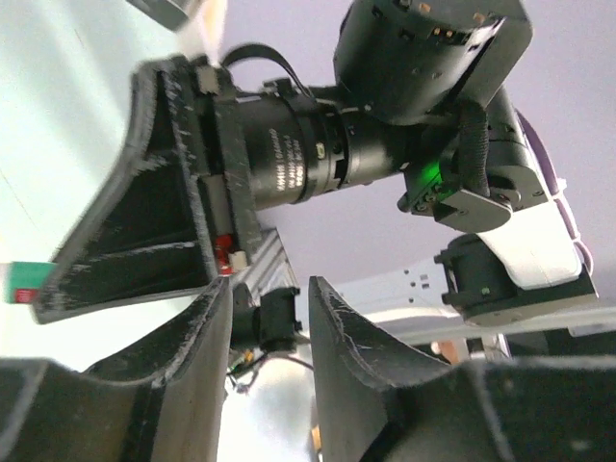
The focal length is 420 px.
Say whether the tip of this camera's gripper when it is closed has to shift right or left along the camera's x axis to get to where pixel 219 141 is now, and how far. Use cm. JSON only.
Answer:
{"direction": "left", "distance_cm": 2.3}

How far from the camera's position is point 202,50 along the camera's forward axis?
7.04 inches

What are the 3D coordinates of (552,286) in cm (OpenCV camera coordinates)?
(23.0, 5.2, 40.9)

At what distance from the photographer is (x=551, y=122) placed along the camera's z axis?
2.301 feet

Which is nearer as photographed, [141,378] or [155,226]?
[141,378]

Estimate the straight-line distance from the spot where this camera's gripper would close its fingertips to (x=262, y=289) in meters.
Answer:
0.64

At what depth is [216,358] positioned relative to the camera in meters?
0.11

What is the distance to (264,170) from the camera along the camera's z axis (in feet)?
0.64

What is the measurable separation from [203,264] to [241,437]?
51.5 centimetres

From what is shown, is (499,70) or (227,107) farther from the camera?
(499,70)

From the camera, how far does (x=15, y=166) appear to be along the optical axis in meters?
0.37

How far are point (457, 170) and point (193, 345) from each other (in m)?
0.17

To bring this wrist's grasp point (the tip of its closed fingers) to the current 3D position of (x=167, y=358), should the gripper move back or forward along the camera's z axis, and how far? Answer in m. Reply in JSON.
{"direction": "back", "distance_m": 0.074}

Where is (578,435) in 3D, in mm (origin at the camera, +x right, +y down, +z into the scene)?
(20, 15, 32)

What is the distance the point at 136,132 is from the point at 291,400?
717mm

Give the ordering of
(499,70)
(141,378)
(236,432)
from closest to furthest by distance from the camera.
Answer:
(141,378) < (499,70) < (236,432)

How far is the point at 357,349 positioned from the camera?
82mm

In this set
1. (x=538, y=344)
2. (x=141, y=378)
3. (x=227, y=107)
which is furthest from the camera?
(x=538, y=344)

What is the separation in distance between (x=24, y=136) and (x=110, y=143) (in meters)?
0.12

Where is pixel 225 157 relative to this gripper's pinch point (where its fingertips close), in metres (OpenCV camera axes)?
(-0.021, -0.051, 0.026)

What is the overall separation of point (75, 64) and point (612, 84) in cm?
76.3

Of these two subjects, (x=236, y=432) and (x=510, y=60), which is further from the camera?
(x=236, y=432)

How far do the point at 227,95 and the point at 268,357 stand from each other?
1.904 feet

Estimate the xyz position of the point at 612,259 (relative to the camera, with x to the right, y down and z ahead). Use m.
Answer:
(0.533, 0.050, 0.768)

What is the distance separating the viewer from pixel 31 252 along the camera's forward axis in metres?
0.37

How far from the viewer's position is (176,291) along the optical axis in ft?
0.61

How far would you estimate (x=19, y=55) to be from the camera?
405mm
